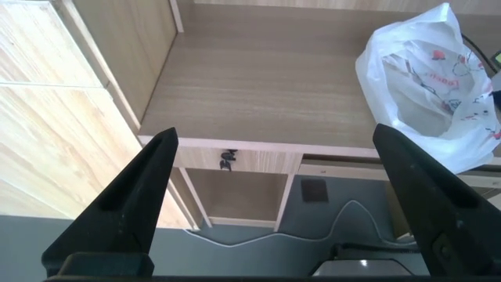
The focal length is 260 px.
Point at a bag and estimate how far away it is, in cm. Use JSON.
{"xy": [427, 86], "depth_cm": 55.7}
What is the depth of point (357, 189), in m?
1.18
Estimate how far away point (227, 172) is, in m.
1.08
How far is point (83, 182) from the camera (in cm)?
69.7
